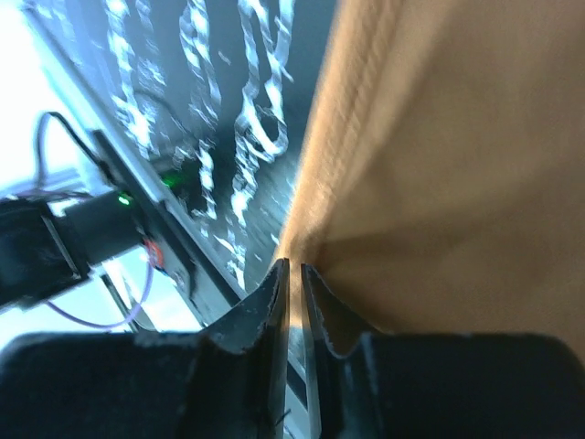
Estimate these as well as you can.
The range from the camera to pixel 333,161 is 12.0 centimetres.
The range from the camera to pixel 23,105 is 52.1 centimetres.
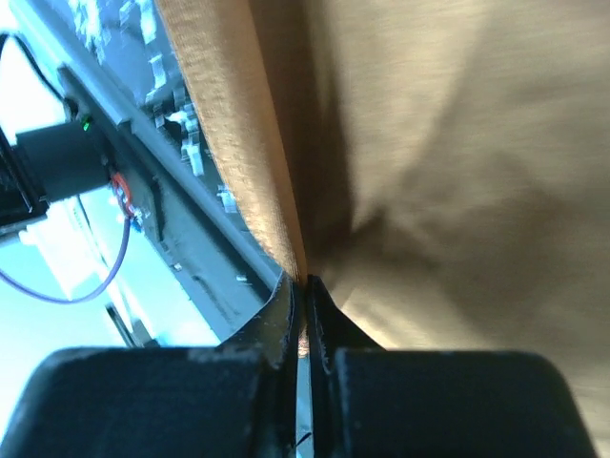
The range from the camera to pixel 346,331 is 8.6 centimetres.
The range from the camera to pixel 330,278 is 15.0 centimetres.
